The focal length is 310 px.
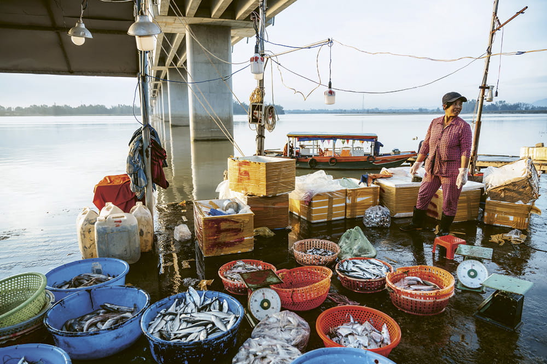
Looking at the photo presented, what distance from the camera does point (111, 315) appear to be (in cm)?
273

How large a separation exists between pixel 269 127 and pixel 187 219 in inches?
111

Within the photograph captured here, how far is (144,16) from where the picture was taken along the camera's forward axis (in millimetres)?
4551

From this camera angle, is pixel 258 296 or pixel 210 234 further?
pixel 210 234

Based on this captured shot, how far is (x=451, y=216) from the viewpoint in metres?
4.84

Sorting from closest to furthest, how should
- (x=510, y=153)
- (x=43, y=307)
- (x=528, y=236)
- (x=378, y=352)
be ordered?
(x=378, y=352)
(x=43, y=307)
(x=528, y=236)
(x=510, y=153)

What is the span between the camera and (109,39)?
6.63m

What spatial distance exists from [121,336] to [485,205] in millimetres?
6001

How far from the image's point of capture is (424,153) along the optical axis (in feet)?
17.2

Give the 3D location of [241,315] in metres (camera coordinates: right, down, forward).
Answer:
(-0.26, 1.10, 2.58)

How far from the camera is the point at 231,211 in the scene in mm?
4641

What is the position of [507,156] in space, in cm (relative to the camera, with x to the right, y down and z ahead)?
(1282, -139, 1716)

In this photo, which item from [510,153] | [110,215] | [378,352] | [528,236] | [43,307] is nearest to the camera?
[378,352]

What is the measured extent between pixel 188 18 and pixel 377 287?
21.3 metres

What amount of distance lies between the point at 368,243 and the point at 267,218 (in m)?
1.85

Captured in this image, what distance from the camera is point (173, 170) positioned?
1399 cm

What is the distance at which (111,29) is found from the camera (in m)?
6.52

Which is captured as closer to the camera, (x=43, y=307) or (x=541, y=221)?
(x=43, y=307)

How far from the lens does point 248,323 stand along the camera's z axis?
118 inches

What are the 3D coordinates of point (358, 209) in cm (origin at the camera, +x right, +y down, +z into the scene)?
(169, 54, 626)

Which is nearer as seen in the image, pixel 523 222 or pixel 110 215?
pixel 110 215

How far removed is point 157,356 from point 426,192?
450 cm

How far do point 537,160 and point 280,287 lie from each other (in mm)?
14500
